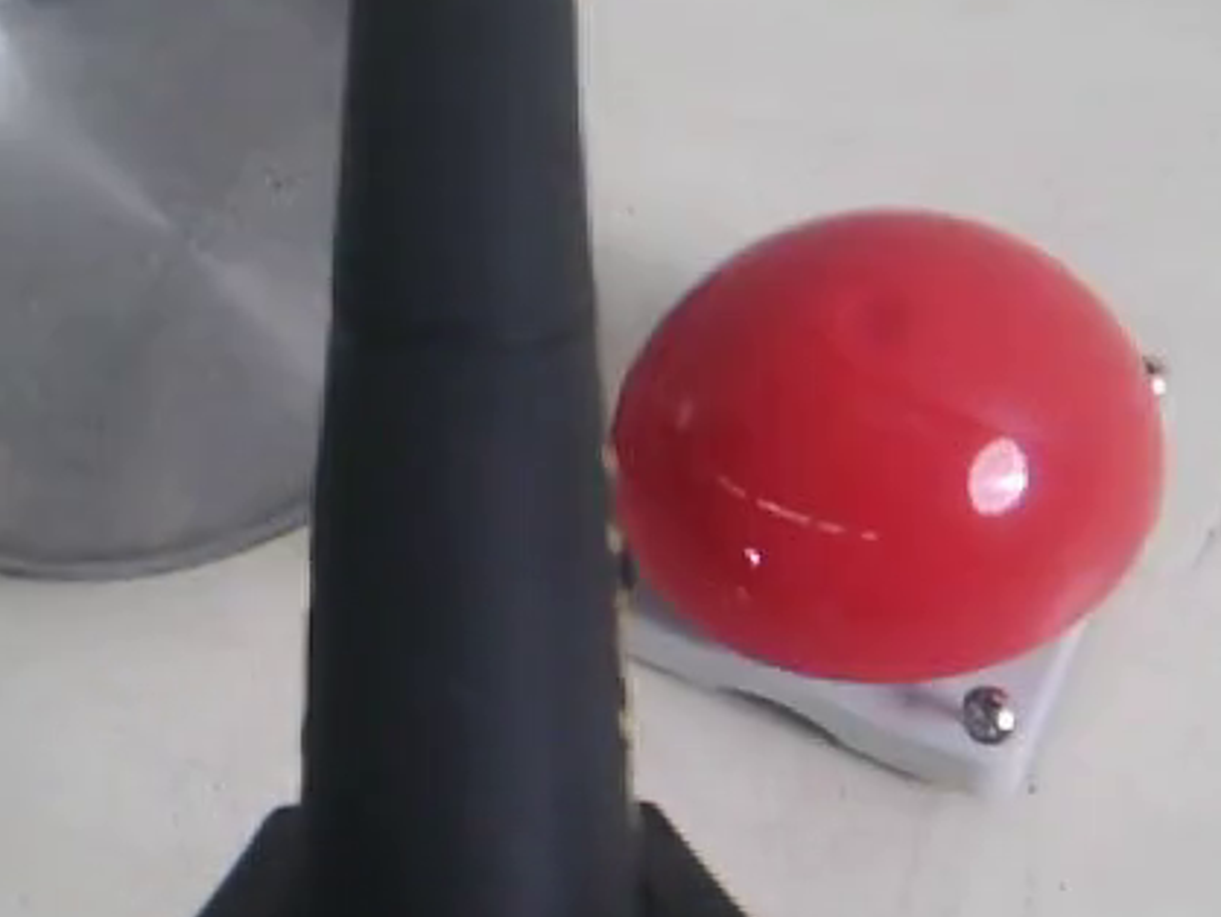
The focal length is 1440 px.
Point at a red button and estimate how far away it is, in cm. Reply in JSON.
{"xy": [892, 427], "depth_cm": 22.4}
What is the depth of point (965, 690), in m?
0.24
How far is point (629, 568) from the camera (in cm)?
26.4
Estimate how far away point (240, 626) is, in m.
0.31
